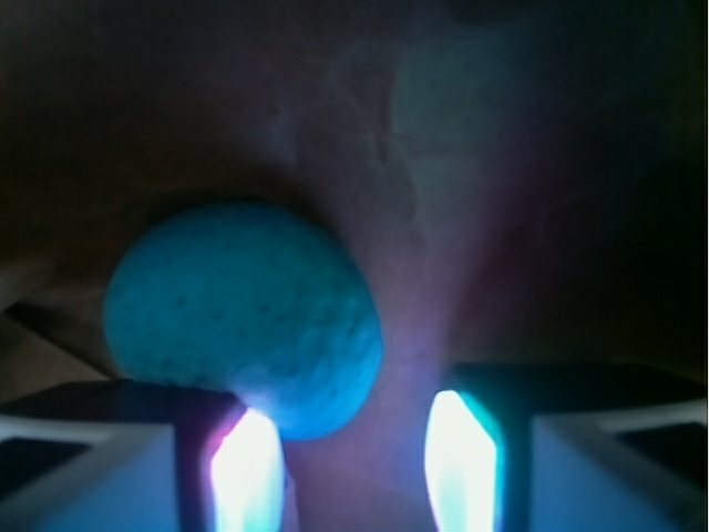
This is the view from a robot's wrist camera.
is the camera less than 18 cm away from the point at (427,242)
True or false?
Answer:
True.
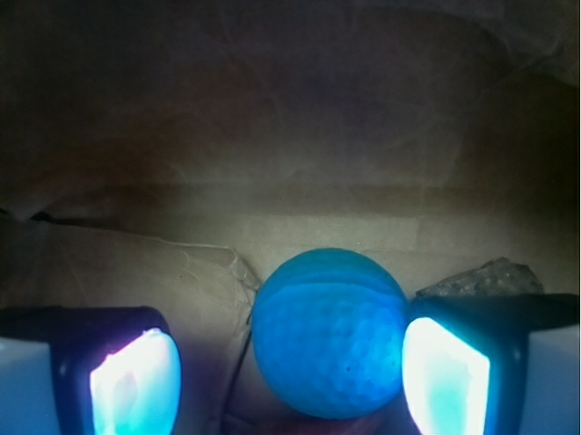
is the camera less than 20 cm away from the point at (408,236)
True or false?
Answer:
True.
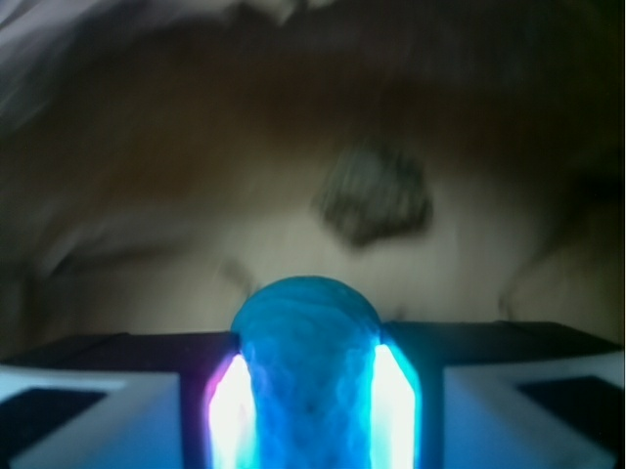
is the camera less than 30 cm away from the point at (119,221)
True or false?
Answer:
True.
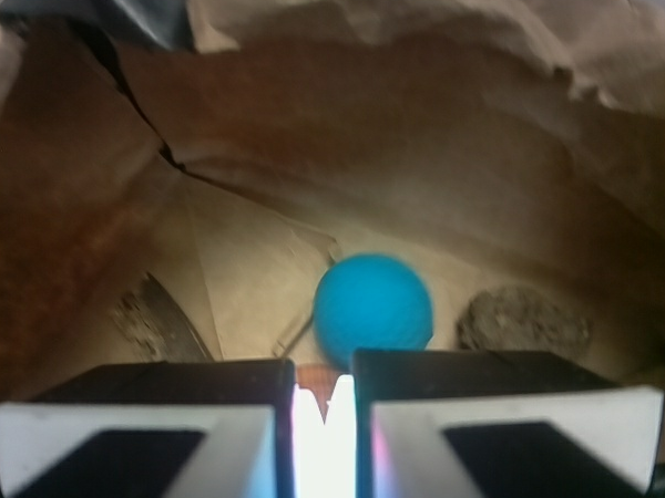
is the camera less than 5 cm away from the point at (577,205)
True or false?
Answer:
False.
